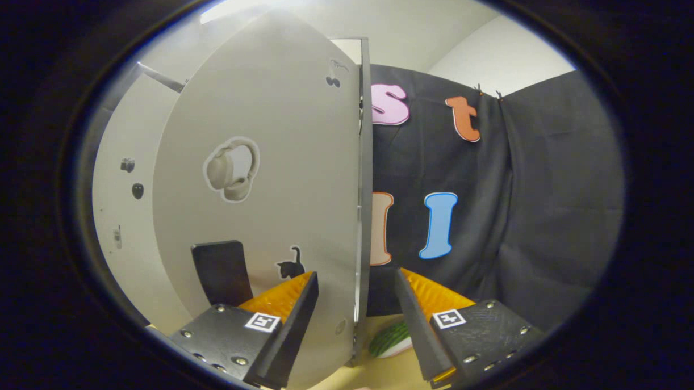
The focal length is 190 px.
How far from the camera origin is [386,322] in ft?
2.022

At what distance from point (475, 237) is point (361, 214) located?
72.5 centimetres

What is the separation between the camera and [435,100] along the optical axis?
0.656 m

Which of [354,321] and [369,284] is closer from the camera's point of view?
[354,321]

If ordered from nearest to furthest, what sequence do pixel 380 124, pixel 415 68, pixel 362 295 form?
pixel 362 295
pixel 380 124
pixel 415 68

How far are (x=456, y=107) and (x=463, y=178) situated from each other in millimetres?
398

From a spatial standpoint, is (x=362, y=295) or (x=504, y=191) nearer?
(x=362, y=295)

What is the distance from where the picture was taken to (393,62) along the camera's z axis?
1.513 meters

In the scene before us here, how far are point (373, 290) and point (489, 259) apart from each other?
64.7cm

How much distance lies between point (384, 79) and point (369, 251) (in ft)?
2.584

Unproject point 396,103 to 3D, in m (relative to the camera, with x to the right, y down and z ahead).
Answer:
(0.198, -0.428, 0.643)

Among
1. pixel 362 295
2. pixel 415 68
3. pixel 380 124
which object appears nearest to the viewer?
pixel 362 295

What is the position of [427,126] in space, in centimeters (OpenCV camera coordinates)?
(33.3, -32.5, 65.3)

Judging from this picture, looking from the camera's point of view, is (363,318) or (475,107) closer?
(363,318)

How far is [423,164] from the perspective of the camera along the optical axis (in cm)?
65.8

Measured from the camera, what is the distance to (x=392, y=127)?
0.644 m

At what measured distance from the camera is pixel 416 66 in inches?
60.05

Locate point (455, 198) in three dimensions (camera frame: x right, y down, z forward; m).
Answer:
(0.457, 0.018, 0.674)

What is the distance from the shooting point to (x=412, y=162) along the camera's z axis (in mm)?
654

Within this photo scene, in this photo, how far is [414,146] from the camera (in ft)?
2.141

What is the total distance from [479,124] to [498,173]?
0.295 m

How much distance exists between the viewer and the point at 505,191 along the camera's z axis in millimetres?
659

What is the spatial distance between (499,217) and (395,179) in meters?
0.608
